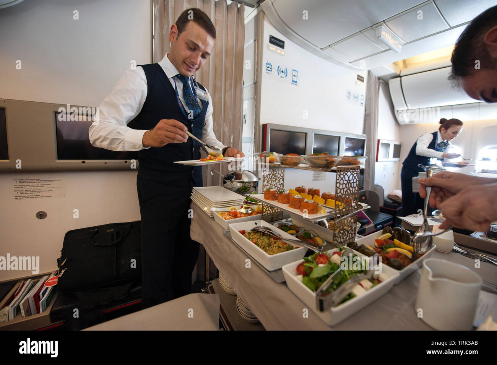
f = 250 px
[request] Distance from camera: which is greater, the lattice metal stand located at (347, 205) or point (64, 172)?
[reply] point (64, 172)
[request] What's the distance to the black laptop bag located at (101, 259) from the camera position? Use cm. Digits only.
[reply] 122.8
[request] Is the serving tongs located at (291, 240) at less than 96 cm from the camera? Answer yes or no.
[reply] Yes
